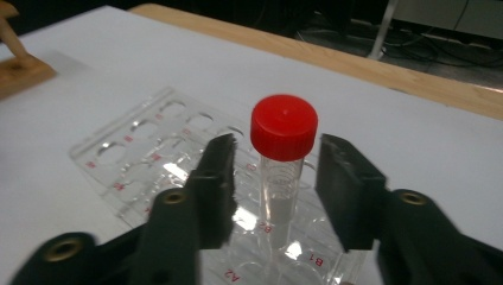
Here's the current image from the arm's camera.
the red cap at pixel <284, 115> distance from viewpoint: 78 mm
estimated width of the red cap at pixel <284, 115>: 19 mm
